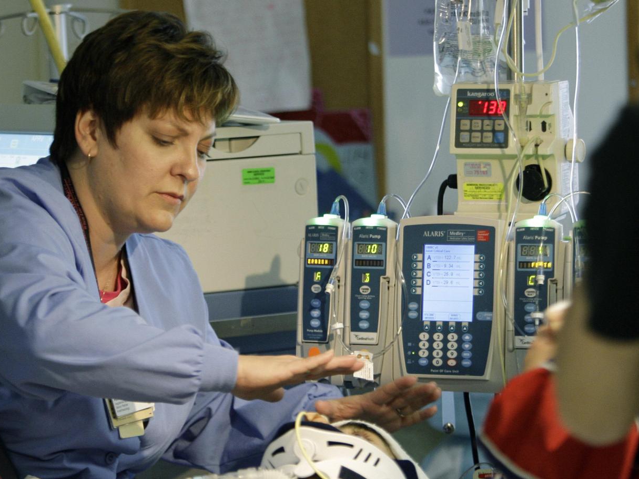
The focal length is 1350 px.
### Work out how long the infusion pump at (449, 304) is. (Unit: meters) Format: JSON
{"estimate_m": 0.23}

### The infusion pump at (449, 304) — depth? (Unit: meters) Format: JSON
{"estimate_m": 1.75}

